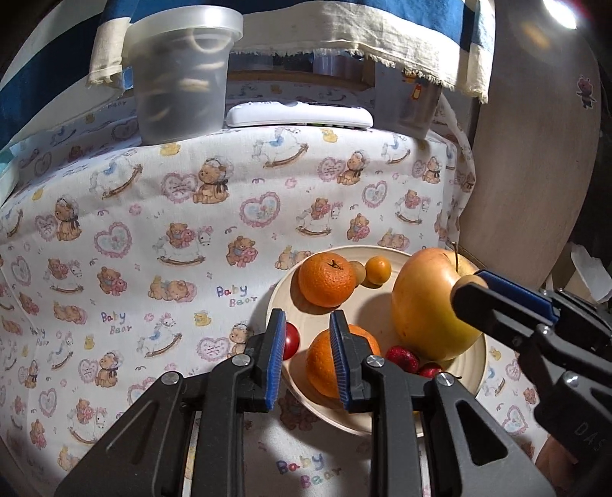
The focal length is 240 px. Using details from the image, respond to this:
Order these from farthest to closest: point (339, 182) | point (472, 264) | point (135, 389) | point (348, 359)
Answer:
point (339, 182), point (472, 264), point (135, 389), point (348, 359)

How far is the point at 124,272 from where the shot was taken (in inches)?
6.45

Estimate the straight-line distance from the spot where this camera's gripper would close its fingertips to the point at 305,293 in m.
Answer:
0.07

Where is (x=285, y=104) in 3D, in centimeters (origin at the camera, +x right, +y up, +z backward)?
(-1.7, 13.6, -18.0)

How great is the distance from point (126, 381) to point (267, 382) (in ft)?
0.52

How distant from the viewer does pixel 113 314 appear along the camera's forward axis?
0.564 ft

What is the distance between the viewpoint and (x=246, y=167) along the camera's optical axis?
6.74 inches

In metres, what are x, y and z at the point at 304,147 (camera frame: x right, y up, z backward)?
(0.000, 0.090, -0.182)

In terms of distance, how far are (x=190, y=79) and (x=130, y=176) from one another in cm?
8.3

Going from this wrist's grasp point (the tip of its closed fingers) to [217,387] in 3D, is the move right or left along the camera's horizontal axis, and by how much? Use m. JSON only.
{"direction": "left", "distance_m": 0.027}

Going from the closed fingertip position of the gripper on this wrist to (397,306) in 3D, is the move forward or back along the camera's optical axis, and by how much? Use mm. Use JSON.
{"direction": "forward", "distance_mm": 35}

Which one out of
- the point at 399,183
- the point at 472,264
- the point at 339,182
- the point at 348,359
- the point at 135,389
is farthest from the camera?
the point at 399,183

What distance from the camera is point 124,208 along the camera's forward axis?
0.456 ft

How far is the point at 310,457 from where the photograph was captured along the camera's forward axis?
0.11m

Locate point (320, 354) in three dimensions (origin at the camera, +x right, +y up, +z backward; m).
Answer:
(0.010, -0.061, -0.136)

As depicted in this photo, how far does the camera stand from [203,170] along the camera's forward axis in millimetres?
156

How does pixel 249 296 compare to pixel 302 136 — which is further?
pixel 249 296

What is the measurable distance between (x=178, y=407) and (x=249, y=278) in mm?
179

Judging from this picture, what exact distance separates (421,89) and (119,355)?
40.9 cm

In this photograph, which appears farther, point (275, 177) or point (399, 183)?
point (399, 183)

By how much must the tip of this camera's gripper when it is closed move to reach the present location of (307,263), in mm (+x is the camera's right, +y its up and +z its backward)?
(3, 27, -73)

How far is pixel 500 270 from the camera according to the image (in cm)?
27.3

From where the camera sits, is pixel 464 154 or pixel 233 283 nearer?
pixel 233 283

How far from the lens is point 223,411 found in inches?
2.07

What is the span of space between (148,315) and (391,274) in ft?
0.84

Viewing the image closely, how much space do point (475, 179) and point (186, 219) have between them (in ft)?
1.24

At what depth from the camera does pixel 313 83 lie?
28.9 cm
